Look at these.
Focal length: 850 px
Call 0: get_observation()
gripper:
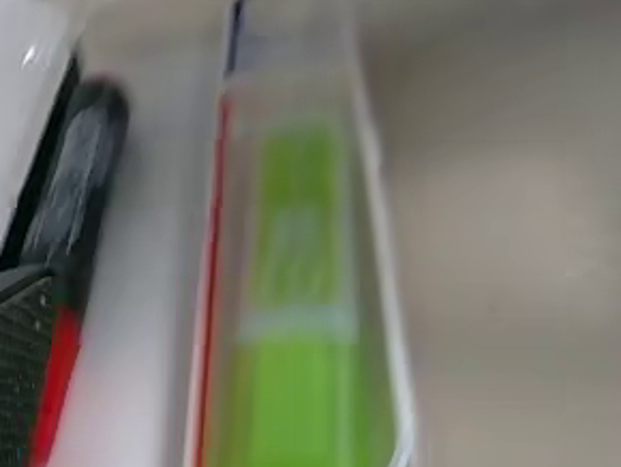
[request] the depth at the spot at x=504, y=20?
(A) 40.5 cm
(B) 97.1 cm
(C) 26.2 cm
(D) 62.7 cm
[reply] (C)
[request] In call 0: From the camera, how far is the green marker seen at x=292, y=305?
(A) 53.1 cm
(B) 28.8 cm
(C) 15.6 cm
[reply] (C)
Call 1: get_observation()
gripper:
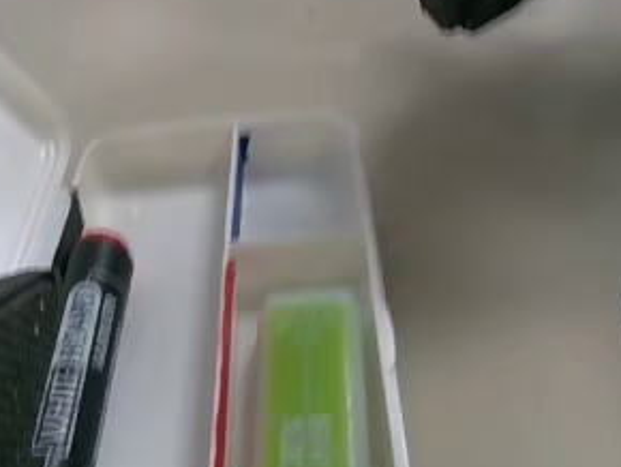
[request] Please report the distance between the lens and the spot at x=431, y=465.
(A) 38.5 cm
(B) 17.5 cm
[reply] (B)
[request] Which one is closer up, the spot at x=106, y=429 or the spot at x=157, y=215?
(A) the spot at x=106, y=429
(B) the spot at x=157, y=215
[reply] (A)
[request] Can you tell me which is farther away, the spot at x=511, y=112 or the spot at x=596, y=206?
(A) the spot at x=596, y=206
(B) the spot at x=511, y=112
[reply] (B)
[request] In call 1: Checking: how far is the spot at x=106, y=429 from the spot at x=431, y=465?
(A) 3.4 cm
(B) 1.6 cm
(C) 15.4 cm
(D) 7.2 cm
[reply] (D)
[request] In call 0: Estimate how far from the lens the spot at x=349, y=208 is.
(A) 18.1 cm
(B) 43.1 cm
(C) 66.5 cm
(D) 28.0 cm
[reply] (A)
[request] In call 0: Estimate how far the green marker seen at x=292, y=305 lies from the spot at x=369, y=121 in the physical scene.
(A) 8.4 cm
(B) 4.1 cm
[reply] (A)
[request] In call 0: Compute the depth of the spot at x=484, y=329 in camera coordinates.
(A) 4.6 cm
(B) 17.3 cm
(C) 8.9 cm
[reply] (B)
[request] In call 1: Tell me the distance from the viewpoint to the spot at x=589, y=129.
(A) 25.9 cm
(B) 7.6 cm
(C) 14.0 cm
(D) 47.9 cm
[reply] (A)
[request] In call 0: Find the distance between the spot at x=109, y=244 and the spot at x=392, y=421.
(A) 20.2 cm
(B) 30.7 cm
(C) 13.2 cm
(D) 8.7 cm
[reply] (D)
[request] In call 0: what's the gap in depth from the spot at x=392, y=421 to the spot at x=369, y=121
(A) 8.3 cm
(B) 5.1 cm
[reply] (A)
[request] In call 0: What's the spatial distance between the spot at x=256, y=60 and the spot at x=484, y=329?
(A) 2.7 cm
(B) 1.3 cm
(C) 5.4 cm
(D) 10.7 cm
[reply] (D)
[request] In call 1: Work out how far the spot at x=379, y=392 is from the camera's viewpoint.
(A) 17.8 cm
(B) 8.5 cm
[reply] (A)
